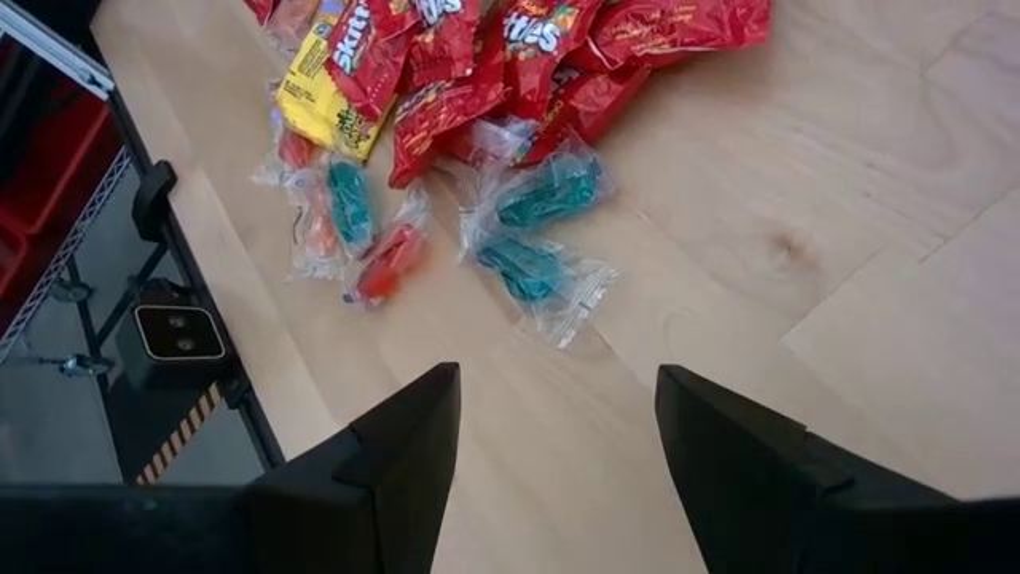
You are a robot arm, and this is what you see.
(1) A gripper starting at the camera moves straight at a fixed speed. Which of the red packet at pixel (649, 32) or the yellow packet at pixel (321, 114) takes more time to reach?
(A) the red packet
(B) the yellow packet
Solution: B
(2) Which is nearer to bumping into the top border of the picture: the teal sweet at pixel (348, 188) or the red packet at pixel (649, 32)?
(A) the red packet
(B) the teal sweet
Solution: A
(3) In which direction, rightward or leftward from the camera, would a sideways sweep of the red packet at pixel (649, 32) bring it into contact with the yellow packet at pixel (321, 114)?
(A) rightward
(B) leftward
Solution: B
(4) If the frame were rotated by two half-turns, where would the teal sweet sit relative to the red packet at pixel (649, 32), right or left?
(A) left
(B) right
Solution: A
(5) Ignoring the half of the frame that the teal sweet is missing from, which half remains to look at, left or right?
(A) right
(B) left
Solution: B
